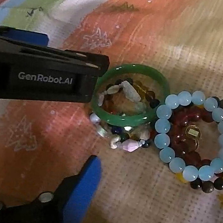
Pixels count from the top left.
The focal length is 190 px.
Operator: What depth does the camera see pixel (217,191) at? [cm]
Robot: Pixel (217,191) sits about 12.5 centimeters away.
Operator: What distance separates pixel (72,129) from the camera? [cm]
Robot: About 17.7 centimeters.
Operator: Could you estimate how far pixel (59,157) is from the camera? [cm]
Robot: It's roughly 16.8 centimeters from the lens.
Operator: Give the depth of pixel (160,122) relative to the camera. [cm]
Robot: The camera is 13.9 centimeters from pixel (160,122).
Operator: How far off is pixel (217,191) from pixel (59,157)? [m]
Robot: It comes to 0.136 meters.
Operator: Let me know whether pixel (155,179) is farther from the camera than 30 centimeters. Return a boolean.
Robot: false
